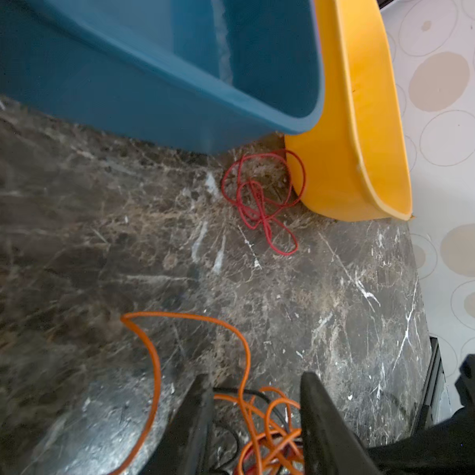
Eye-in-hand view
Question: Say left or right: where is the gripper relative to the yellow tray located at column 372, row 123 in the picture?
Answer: left

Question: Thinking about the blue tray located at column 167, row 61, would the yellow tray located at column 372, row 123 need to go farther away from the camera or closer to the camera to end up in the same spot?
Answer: closer

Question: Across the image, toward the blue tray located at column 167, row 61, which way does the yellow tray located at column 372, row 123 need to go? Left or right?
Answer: left

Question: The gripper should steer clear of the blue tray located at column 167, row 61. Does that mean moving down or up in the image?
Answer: down

